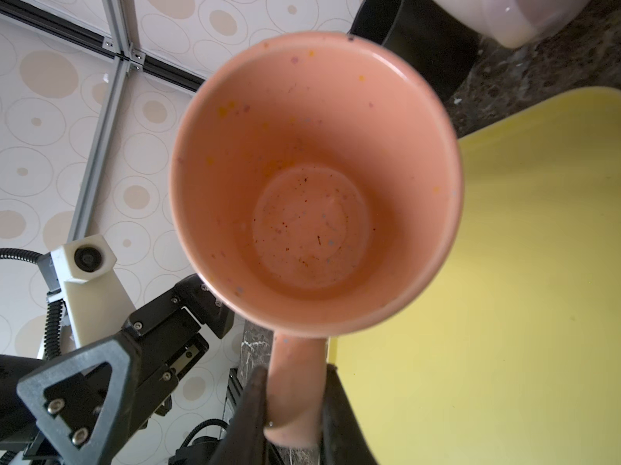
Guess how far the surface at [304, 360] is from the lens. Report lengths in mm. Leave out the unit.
81
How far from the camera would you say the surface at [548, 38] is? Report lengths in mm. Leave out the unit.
206
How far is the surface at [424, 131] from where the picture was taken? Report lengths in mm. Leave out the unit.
71
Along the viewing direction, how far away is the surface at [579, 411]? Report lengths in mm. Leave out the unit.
157
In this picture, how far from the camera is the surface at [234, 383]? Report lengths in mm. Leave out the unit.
688
